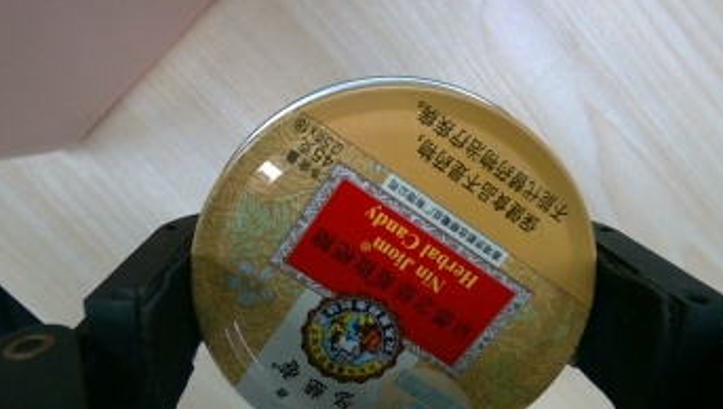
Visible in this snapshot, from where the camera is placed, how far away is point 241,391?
0.242 ft

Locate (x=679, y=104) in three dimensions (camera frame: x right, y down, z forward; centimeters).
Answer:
(14.2, -4.5, 21.2)

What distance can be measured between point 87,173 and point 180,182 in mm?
43

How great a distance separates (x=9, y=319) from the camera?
28.0 centimetres

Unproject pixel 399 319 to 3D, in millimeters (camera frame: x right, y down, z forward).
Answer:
(6, 18, 71)

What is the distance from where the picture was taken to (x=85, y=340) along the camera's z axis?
5.9 centimetres

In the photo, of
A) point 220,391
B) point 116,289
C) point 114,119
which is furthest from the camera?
point 220,391

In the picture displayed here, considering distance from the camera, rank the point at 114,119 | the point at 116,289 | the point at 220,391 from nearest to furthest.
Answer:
the point at 116,289
the point at 114,119
the point at 220,391

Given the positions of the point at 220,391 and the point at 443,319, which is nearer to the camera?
the point at 443,319

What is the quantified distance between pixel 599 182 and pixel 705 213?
0.176ft

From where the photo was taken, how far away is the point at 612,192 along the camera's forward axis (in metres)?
0.218

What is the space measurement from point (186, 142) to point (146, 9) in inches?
2.57

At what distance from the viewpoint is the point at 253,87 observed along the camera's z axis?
200 millimetres

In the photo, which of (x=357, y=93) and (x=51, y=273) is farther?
(x=51, y=273)

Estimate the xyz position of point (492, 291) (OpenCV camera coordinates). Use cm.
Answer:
(2.0, 1.3, 7.1)

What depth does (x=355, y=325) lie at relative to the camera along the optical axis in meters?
0.071

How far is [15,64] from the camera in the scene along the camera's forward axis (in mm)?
115

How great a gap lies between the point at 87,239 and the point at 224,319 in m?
0.174

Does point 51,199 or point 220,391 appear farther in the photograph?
point 220,391

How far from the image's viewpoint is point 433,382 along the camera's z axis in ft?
0.243

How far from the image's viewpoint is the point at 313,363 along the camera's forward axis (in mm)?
73

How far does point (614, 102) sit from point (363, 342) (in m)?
0.190

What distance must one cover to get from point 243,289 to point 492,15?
177 millimetres
